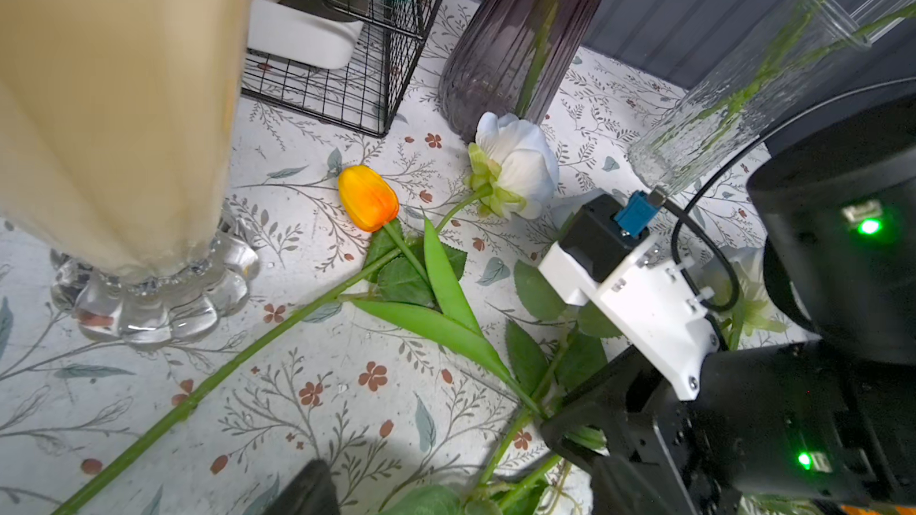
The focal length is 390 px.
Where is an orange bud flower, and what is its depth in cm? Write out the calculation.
Position in the image: (370, 200)
Endpoints: (346, 169), (385, 224)
Apparent size = √((385 − 346)² + (224 − 169)²) = 67 px
Actual size ≈ 4.2 cm
Distance from the camera = focal length × actual size / apparent size = 390 × 4.2 / 67 = 24.4 cm
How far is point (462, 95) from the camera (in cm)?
33.5
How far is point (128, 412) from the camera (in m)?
0.183
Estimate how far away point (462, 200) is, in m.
0.329
